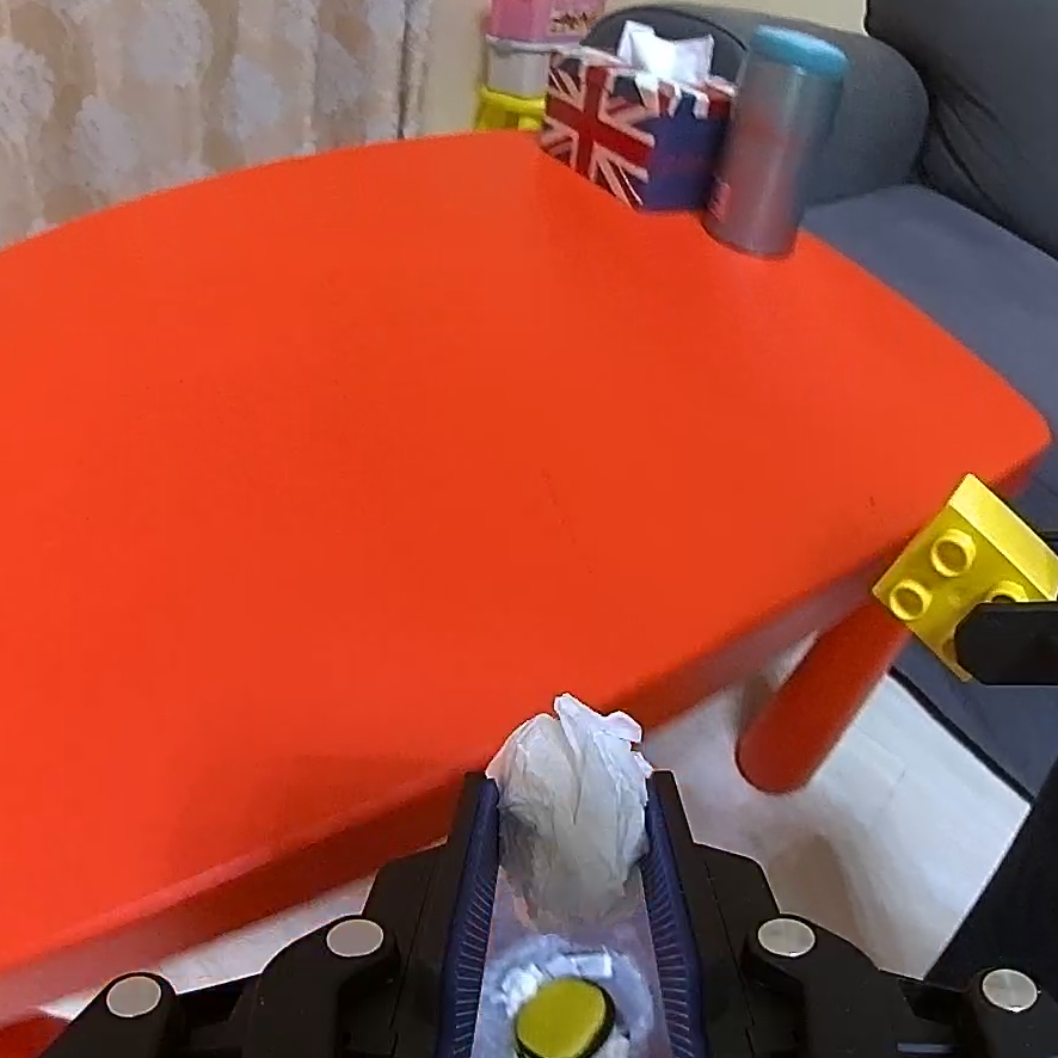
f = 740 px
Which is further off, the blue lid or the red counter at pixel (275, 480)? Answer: the blue lid
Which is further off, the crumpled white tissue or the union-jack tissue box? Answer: the union-jack tissue box
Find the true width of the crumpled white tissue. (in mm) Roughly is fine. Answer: 23mm
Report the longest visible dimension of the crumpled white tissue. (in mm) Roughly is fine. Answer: 36mm
